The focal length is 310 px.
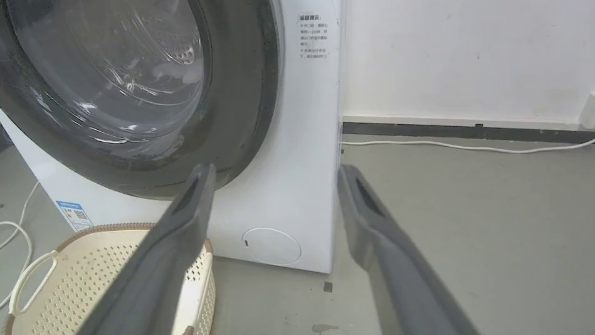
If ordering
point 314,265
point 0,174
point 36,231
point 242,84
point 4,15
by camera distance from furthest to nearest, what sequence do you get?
point 0,174 → point 36,231 → point 314,265 → point 4,15 → point 242,84

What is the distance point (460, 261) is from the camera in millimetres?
652

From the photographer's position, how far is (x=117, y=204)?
0.582 meters

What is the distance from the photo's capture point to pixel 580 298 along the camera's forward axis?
581 mm

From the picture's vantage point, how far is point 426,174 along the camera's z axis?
86.4 cm

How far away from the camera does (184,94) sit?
1.410 ft

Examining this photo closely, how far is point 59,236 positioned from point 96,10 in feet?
2.022

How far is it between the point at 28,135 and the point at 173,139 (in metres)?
0.275

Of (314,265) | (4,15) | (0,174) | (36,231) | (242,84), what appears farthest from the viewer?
(0,174)

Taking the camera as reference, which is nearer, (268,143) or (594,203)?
(268,143)

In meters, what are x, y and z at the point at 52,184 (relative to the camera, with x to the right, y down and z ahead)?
(-0.505, 0.036, 0.580)

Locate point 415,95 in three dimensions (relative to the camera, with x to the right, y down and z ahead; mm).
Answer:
(337, -207, 910)

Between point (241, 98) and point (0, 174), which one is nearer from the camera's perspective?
point (241, 98)

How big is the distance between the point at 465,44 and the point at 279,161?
65.6cm

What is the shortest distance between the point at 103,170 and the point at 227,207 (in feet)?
0.698

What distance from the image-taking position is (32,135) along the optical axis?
17.92 inches

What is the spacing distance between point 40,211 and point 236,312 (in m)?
0.673

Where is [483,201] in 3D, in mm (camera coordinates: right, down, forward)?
(442, 81, 775)

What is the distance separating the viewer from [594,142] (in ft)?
2.915

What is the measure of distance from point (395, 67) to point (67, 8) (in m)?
0.766

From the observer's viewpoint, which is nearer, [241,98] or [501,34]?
[241,98]

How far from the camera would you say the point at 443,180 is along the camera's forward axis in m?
0.837

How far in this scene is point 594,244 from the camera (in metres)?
0.665
